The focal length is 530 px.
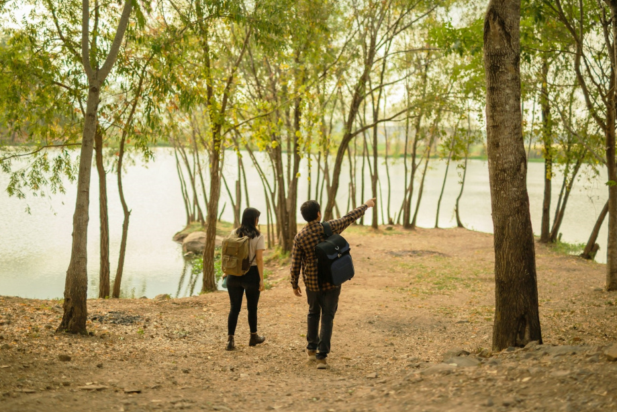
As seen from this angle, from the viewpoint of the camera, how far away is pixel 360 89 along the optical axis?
47.9 ft

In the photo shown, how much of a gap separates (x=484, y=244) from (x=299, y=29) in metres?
12.5

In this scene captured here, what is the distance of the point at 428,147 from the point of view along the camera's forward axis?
83.7 ft

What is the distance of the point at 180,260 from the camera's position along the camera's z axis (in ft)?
74.3

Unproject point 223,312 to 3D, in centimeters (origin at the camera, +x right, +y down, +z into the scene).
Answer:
(-147, 183, 920)

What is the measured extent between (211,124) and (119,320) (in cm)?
501

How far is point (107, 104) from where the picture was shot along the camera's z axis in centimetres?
1257

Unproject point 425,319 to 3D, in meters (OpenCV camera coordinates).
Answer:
(1.84, 1.79, 8.46)

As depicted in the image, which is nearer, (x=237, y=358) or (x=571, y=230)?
(x=237, y=358)

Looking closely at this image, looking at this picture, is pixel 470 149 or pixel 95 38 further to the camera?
pixel 470 149

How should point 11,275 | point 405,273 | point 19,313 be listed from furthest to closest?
point 11,275
point 405,273
point 19,313

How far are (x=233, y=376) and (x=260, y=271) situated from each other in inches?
47.2

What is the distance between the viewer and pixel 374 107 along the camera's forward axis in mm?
23006

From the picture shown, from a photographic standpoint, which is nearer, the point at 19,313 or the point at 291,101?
the point at 19,313

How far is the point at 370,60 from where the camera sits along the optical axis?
1452 cm

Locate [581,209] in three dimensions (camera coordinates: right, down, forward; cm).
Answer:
(1938, 24, 3824)

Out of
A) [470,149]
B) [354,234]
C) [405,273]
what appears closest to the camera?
[405,273]

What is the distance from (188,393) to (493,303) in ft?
21.8

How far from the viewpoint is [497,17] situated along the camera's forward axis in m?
5.40

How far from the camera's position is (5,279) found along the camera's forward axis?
1752cm

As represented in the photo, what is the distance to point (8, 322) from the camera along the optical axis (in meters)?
6.96

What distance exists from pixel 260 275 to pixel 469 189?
1958 inches

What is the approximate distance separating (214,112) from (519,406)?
8.68m
